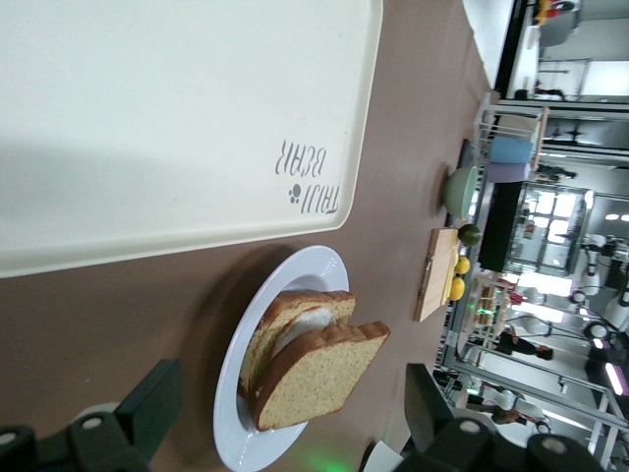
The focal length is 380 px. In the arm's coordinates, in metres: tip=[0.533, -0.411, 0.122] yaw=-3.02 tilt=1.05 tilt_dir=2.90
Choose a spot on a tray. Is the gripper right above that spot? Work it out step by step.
Tray: pixel (169, 127)
Spot straight below the gripper: (117, 303)
Offset right in the image ≈ 0.054 m
Offset up in the image ≈ 0.096 m
Image right, in the arm's axes = (cos(yaw), sin(yaw)) = (cos(-3.02), sin(-3.02)) = (-0.993, -0.121)
Image up, in the arm's axes = (-sin(yaw), cos(yaw)) = (0.121, -0.993)
Move = offset right × image right + offset up × image up = 0.054 × (-0.993, -0.121) + 0.096 × (0.121, -0.993) = (-0.042, -0.102) m
Target = tip + move = (0.533, -0.411) + (-0.042, -0.102) = (0.491, -0.513) m
Distance to move = √((-0.042)² + (-0.102)²) = 0.110 m
Lined up (within 0.02 m)? 0.110 ≥ 0.02, so no
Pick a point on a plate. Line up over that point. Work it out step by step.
Plate: pixel (248, 449)
Spot straight below the gripper: (117, 303)
Offset right in the image ≈ 0.065 m
Offset up in the image ≈ -0.182 m
Image right, in the arm's axes = (cos(yaw), sin(yaw)) = (cos(-3.02), sin(-3.02)) = (-0.993, -0.121)
Image up, in the arm's axes = (-sin(yaw), cos(yaw)) = (0.121, -0.993)
Move = offset right × image right + offset up × image up = 0.065 × (-0.993, -0.121) + (-0.182) × (0.121, -0.993) = (-0.087, 0.173) m
Target = tip + move = (0.533, -0.411) + (-0.087, 0.173) = (0.446, -0.238) m
Distance to move = √((-0.087)² + 0.173²) = 0.194 m
Lined up to begin with (within 0.02 m)? 0.194 ≥ 0.02, so no
